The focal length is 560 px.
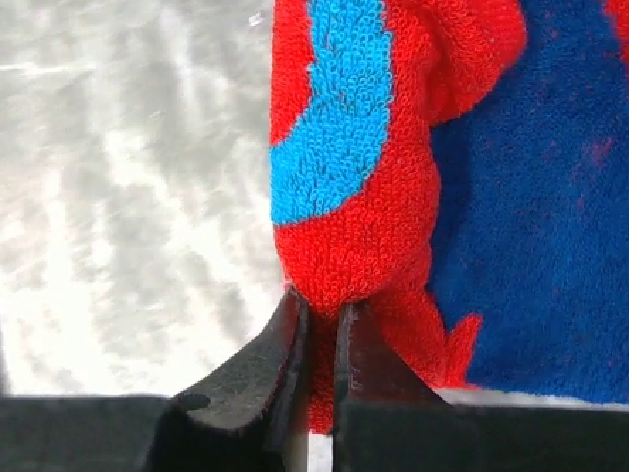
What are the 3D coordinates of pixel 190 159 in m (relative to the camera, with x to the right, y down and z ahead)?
(-0.038, -0.024, 0.176)

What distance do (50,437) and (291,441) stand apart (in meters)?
0.04

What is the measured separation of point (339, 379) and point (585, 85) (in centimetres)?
9.6

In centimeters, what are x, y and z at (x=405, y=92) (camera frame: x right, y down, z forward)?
(1.9, -2.9, 11.2)

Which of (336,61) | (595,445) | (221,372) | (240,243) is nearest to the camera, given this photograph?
(595,445)

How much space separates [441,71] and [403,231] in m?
0.04

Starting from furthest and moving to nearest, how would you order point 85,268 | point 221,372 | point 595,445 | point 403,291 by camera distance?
point 85,268
point 403,291
point 221,372
point 595,445

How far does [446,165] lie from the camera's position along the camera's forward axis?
0.14 m

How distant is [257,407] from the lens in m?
0.07

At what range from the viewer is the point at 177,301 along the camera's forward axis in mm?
188

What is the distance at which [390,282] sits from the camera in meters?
0.13

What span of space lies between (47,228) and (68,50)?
6.1 centimetres

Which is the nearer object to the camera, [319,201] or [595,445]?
[595,445]

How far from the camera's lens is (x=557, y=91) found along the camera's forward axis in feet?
0.43

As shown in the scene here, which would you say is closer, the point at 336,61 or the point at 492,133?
the point at 336,61

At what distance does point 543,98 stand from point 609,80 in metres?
0.02

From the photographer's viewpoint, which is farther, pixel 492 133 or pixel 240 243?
pixel 240 243

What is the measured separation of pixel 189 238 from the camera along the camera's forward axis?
0.18 meters

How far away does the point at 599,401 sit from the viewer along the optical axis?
0.14m

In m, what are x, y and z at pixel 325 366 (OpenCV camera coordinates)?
(0.002, 0.026, 0.113)

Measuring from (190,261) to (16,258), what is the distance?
0.234ft

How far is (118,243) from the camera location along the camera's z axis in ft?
0.63

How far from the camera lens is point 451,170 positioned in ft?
0.47
